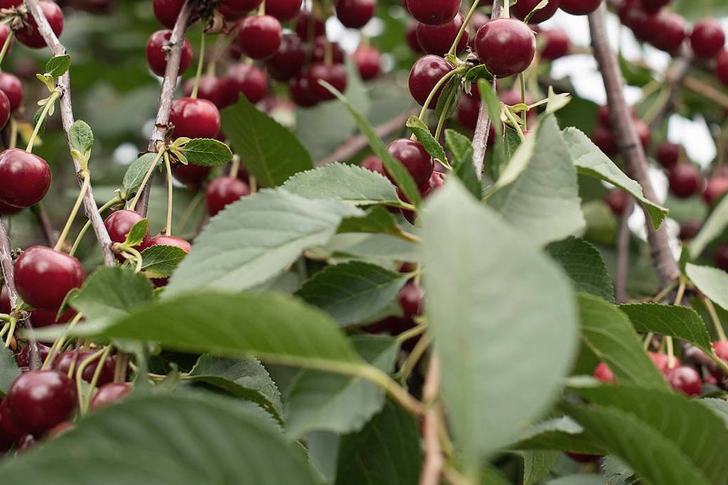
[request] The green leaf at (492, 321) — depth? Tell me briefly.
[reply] Estimated at 13 inches.
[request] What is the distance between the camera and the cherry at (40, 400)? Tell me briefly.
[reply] Around 15 inches.
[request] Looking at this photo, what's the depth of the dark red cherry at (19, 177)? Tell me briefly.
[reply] Roughly 18 inches.
